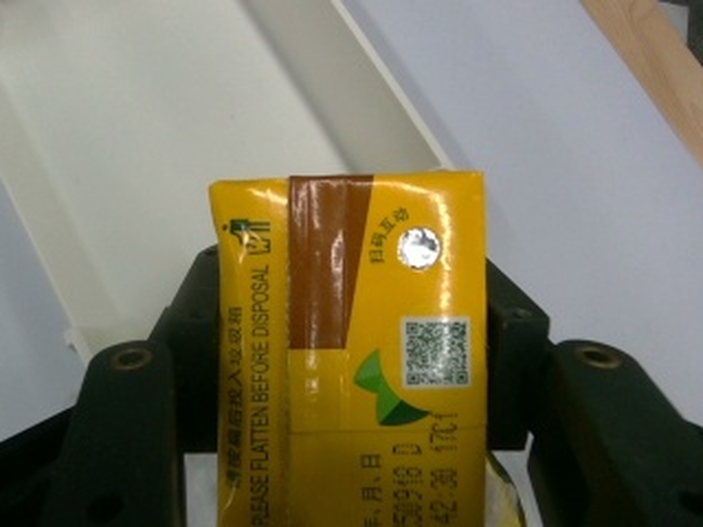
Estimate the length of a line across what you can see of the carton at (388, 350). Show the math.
Actual size: about 4.3 cm
Endpoints: (220, 355), (484, 348)
Size in the image = sqrt((484 - 220)^2 + (355 - 348)^2) = 264 px
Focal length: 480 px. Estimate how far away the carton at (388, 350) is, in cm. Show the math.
Distance = focal length * actual size / size in the image = 480 * 4.3 / 264 = 7.8 cm
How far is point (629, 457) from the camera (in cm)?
5.3
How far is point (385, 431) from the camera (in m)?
0.07
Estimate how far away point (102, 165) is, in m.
0.31
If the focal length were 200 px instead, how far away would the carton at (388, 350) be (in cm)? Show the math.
Distance = focal length * actual size / size in the image = 200 * 4.3 / 264 = 3.3 cm
